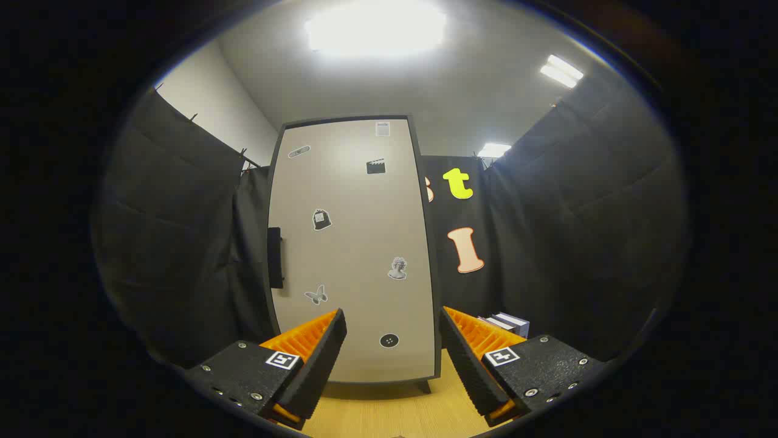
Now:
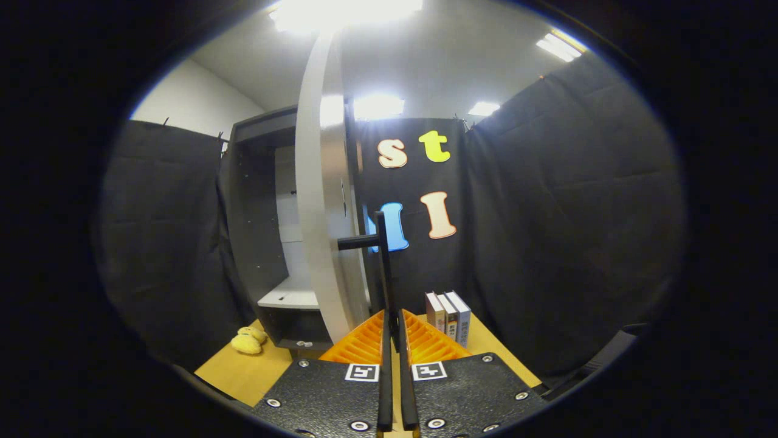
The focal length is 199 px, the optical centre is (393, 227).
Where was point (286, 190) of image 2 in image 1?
hidden
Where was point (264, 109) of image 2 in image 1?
hidden
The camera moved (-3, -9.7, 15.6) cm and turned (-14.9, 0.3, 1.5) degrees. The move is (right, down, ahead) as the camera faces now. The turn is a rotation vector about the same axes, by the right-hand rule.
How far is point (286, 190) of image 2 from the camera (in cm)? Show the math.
Same point in image 1: hidden, so can't triangulate
Depth by eye ≈ 69.7 cm
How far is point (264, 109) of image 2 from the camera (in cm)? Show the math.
Same point in image 1: hidden, so can't triangulate
Depth by eye ≈ 183.3 cm
